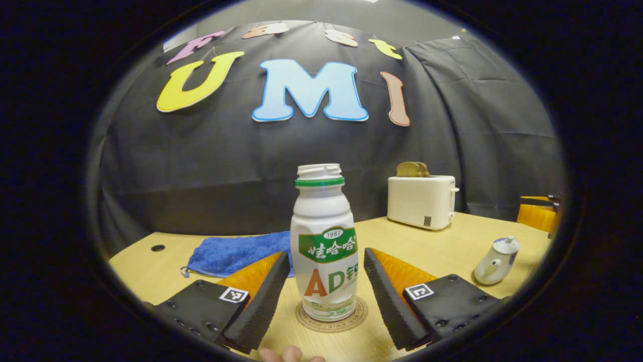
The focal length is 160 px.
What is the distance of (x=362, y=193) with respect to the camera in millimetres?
546

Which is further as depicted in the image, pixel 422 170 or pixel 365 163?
pixel 365 163

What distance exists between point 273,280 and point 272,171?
0.388m

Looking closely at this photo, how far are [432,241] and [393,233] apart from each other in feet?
0.419

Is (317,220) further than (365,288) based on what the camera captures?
No

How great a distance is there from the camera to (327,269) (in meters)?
0.099

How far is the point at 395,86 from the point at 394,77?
0.258 ft

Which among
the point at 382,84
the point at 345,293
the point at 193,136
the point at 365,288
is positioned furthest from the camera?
the point at 382,84

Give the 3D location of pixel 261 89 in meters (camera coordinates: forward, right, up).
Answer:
(0.397, -0.196, 0.334)

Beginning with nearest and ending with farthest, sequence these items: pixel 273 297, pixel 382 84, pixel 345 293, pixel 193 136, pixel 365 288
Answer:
1. pixel 273 297
2. pixel 345 293
3. pixel 365 288
4. pixel 193 136
5. pixel 382 84

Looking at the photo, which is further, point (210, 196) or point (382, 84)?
point (382, 84)

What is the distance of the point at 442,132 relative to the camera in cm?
66.7

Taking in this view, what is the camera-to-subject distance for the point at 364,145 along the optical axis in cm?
52.4

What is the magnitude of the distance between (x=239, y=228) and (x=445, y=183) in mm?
622

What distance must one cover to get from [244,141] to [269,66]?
1.057 feet

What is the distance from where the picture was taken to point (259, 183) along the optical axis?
17.15 inches

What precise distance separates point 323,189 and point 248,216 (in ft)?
1.374

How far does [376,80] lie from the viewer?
1.750ft

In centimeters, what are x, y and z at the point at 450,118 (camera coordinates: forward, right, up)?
(64.7, 73.2, 43.1)

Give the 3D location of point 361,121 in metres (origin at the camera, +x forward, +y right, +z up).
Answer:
(0.510, 0.127, 0.244)

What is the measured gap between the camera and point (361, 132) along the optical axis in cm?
51.5

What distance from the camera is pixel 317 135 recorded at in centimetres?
46.7

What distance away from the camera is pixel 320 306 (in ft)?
0.342
